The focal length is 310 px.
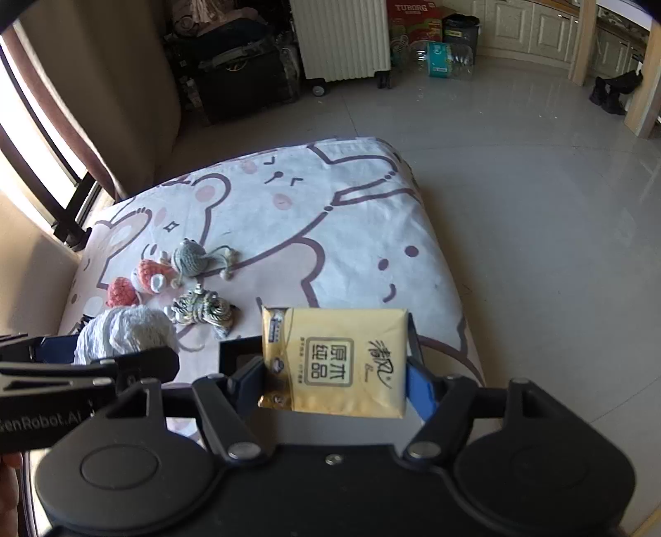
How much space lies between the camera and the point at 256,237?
447 millimetres

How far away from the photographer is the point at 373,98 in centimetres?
98.6

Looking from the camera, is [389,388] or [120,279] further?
[120,279]

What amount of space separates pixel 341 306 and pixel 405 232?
14.3 cm

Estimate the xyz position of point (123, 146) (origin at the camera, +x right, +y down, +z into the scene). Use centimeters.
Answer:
(-57.6, -37.8, 61.8)

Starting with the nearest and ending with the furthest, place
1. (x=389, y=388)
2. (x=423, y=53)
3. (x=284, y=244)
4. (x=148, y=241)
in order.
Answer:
1. (x=389, y=388)
2. (x=284, y=244)
3. (x=148, y=241)
4. (x=423, y=53)

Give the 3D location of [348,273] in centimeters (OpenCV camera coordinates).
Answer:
(1.5, -1.7, 39.3)

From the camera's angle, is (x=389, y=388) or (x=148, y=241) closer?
(x=389, y=388)

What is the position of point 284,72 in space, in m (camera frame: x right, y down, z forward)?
(-0.191, -0.786, 0.918)

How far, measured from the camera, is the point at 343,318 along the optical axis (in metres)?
0.130

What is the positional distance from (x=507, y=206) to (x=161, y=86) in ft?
4.048

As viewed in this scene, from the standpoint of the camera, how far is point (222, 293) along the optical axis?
40.2 centimetres

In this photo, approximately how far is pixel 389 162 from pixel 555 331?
0.444m

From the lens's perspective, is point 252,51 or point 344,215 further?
point 252,51

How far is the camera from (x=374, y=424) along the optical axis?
11.52 inches

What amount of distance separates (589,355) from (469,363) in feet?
1.153

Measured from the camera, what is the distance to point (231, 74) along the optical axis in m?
0.875

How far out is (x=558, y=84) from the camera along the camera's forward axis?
1.067 metres

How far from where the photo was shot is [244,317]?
0.377 metres

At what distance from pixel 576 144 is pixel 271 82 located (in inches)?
45.32

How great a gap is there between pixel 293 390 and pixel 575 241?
2.453 ft

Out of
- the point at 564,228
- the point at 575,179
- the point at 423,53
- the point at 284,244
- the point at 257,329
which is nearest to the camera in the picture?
the point at 257,329

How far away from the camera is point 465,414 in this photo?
6.8cm
